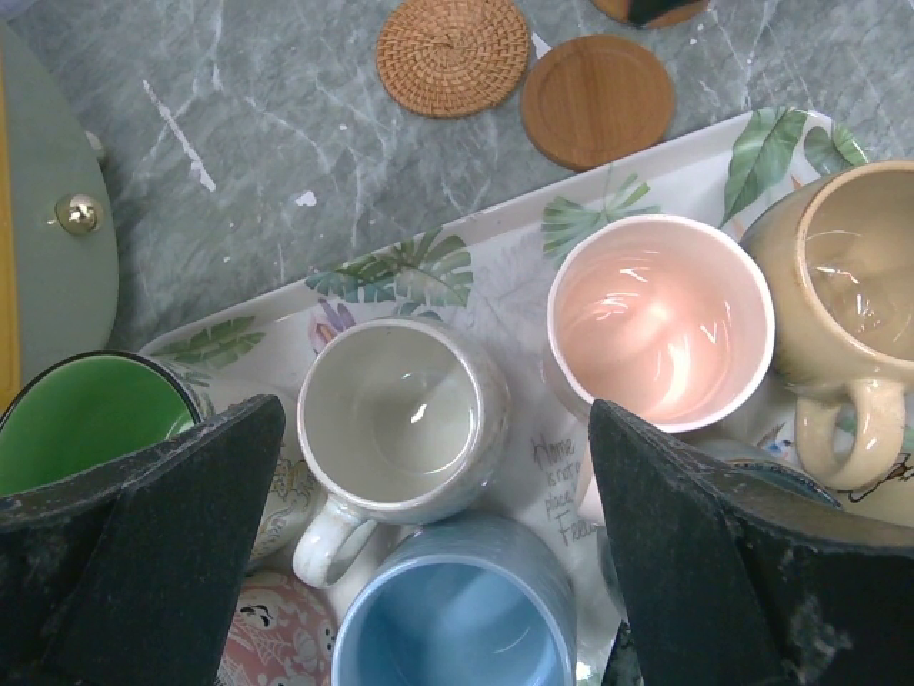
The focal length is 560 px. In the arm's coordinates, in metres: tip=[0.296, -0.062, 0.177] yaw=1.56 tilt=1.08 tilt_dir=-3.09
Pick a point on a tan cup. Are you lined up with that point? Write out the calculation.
Tan cup: pixel (833, 249)
Spot straight below the gripper: (484, 433)
Offset right in the picture: about 0.170 m
Offset up in the picture: about 0.092 m
Picture right, in the arm's axes = (cos(yaw), sin(yaw)) = (cos(1.56), sin(1.56)) = (0.011, 1.000)
Picture up, in the arm's axes = (-sin(yaw), cos(yaw)) = (-1.000, 0.011)
Move = offset right * picture right + offset up * picture up = 0.170 * (0.011, 1.000) + 0.092 * (-1.000, 0.011) = (-0.090, 0.171) m
Goal = tip + move = (0.296, -0.062) + (-0.090, 0.171) = (0.206, 0.109) m
Length of the move = sqrt((-0.090)^2 + 0.171^2) = 0.193 m
Lined up (within 0.02 m)? 0.193 >= 0.02, so no
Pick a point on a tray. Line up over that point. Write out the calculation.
Tray: pixel (477, 272)
Spot straight below the gripper: (484, 433)
Offset right in the picture: about -0.010 m
Offset up in the picture: about 0.097 m
Picture right, in the arm's axes = (cos(yaw), sin(yaw)) = (cos(1.56), sin(1.56)) = (0.011, 1.000)
Picture up, in the arm's axes = (-sin(yaw), cos(yaw)) = (-1.000, 0.011)
Move = offset right * picture right + offset up * picture up = -0.010 * (0.011, 1.000) + 0.097 * (-1.000, 0.011) = (-0.097, -0.009) m
Goal = tip + move = (0.296, -0.062) + (-0.097, -0.009) = (0.199, -0.071) m
Length of the move = sqrt((-0.097)^2 + (-0.009)^2) = 0.097 m
Lined up before moving (within 0.02 m)? 0.097 >= 0.02, so no
